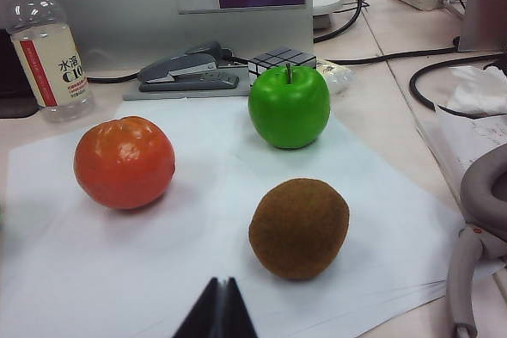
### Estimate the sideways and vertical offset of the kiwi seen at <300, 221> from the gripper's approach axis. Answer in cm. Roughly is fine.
right 3 / down 9

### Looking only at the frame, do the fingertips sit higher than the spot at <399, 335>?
yes

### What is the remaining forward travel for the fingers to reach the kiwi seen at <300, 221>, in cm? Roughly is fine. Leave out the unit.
11

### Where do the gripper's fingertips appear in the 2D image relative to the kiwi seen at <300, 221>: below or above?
below

